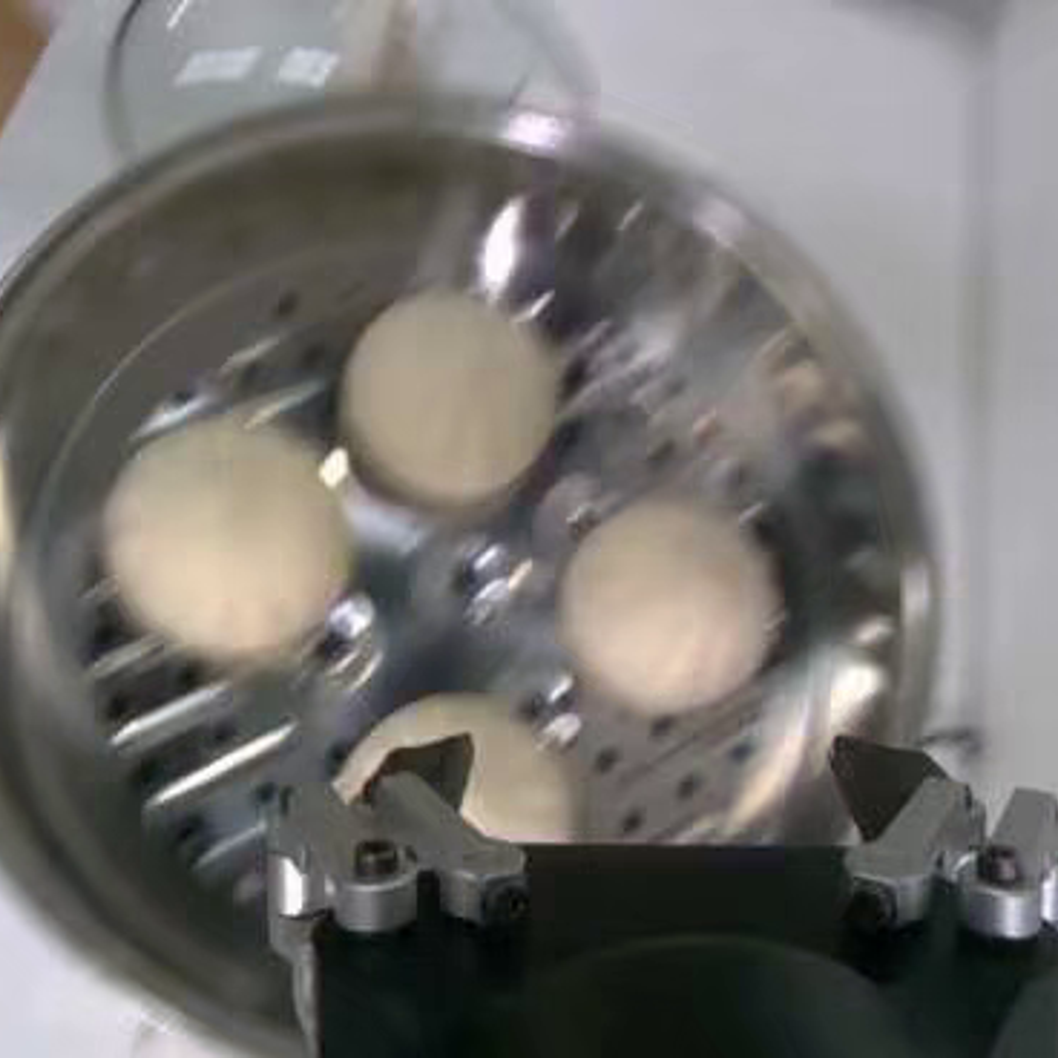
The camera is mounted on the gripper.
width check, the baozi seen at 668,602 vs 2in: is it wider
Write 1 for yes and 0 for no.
1
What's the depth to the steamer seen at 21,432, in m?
0.281m
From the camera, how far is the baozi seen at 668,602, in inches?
12.2in
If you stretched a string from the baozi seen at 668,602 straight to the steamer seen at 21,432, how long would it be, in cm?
20.5cm
